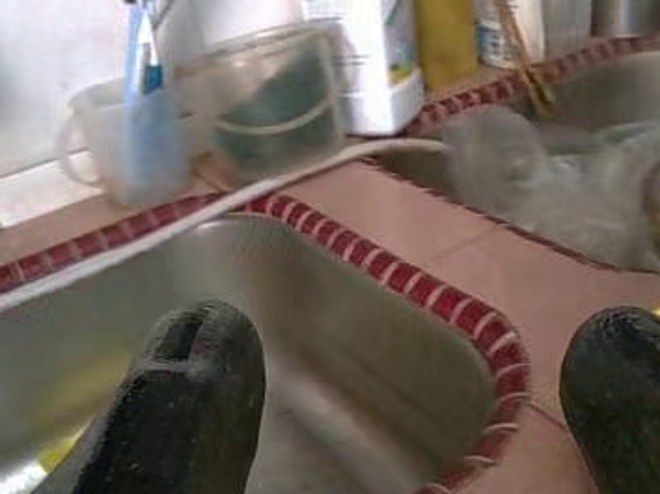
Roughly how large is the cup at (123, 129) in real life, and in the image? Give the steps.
True size ≈ 8.6 cm
Opposite edges: (123, 84), (123, 205)
Size in pixels = 205 - 84 = 121 px
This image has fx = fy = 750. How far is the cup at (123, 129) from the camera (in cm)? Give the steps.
Distance = focal length × true size / size in pixels = 750 × 8.6 / 121 = 53.3 cm
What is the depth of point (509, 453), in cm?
28.9
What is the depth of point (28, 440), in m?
0.52
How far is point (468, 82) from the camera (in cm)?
68.6
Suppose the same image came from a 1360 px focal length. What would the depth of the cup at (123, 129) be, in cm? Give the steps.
Distance = focal length × true size / size in pixels = 1360 × 8.6 / 121 = 96.7 cm
